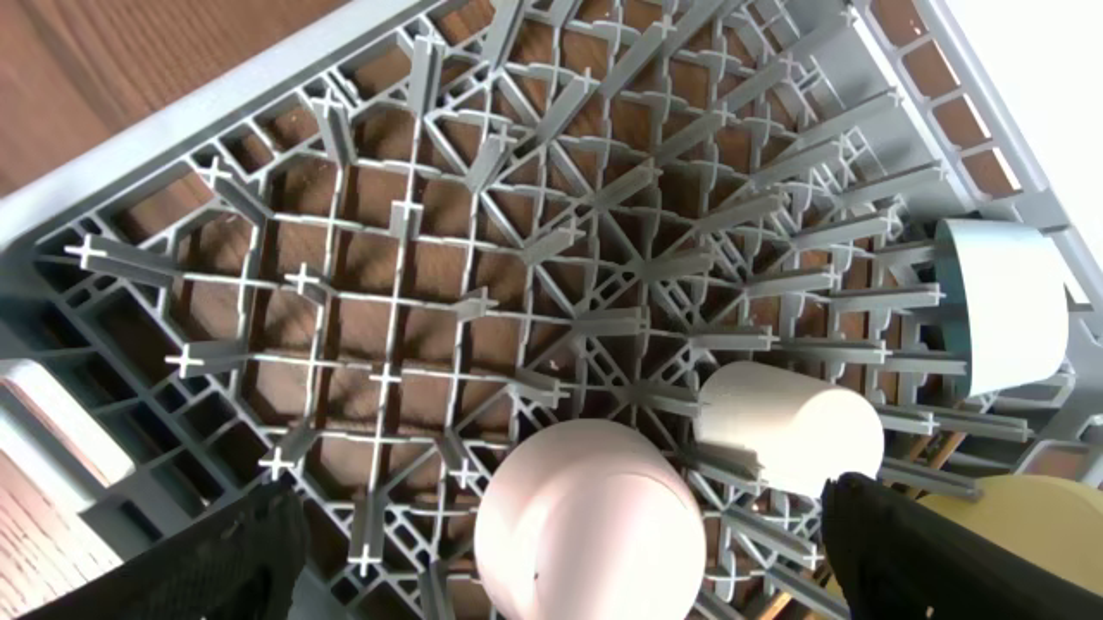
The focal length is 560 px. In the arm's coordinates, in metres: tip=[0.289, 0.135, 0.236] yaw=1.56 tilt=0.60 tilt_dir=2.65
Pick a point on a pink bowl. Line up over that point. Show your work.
Pink bowl: at (586, 527)
Going straight down, the gripper lands at: (427, 394)
Gap right in the picture ≈ 0.065 m
Gap up in the picture ≈ -0.054 m
Picture right, in the arm's axes = (cos(yaw), sin(yaw)) = (cos(1.56), sin(1.56)) = (0.011, 1.000)
Picture up, in the arm's axes = (-sin(yaw), cos(yaw)) = (-1.000, 0.011)
Move = gap right × picture right + gap up × picture up = 0.065 × (0.011, 1.000) + (-0.054) × (-1.000, 0.011) = (0.055, 0.064) m
Target = tip + move = (0.289, 0.135) + (0.055, 0.064) = (0.344, 0.199) m
Length of the move = √(0.055² + 0.064²) = 0.084 m
Lined up before moving (within 0.02 m)? 0.084 ≥ 0.02, so no
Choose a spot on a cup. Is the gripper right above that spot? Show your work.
Cup: at (785, 427)
Going straight down, the gripper lands at: (427, 394)
Gap right in the picture ≈ 0.171 m
Gap up in the picture ≈ -0.012 m
Picture right, in the arm's axes = (cos(yaw), sin(yaw)) = (cos(1.56), sin(1.56)) = (0.011, 1.000)
Picture up, in the arm's axes = (-sin(yaw), cos(yaw)) = (-1.000, 0.011)
Move = gap right × picture right + gap up × picture up = 0.171 × (0.011, 1.000) + (-0.012) × (-1.000, 0.011) = (0.014, 0.171) m
Target = tip + move = (0.289, 0.135) + (0.014, 0.171) = (0.303, 0.306) m
Length of the move = √(0.014² + 0.171²) = 0.172 m
Lined up (within 0.02 m)? 0.172 ≥ 0.02, so no
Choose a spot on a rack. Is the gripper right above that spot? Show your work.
Rack: at (345, 310)
Going straight down, the gripper lands at: (427, 394)
Gap right in the picture ≈ -0.047 m
Gap up in the picture ≈ 0.048 m
Picture right, in the arm's axes = (cos(yaw), sin(yaw)) = (cos(1.56), sin(1.56)) = (0.011, 1.000)
Picture up, in the arm's axes = (-sin(yaw), cos(yaw)) = (-1.000, 0.011)
Move = gap right × picture right + gap up × picture up = -0.047 × (0.011, 1.000) + 0.048 × (-1.000, 0.011) = (-0.049, -0.046) m
Target = tip + move = (0.289, 0.135) + (-0.049, -0.046) = (0.240, 0.089) m
Length of the move = √((-0.049)² + (-0.046)²) = 0.067 m
Lined up (within 0.02 m)? 0.067 ≥ 0.02, so no
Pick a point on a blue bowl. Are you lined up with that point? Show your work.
Blue bowl: at (1010, 310)
Going straight down, the gripper lands at: (427, 394)
Gap right in the picture ≈ 0.318 m
Gap up in the picture ≈ 0.051 m
Picture right, in the arm's axes = (cos(yaw), sin(yaw)) = (cos(1.56), sin(1.56)) = (0.011, 1.000)
Picture up, in the arm's axes = (-sin(yaw), cos(yaw)) = (-1.000, 0.011)
Move = gap right × picture right + gap up × picture up = 0.318 × (0.011, 1.000) + 0.051 × (-1.000, 0.011) = (-0.048, 0.319) m
Target = tip + move = (0.289, 0.135) + (-0.048, 0.319) = (0.241, 0.454) m
Length of the move = √((-0.048)² + 0.319²) = 0.323 m
Lined up (within 0.02 m)? 0.323 ≥ 0.02, so no
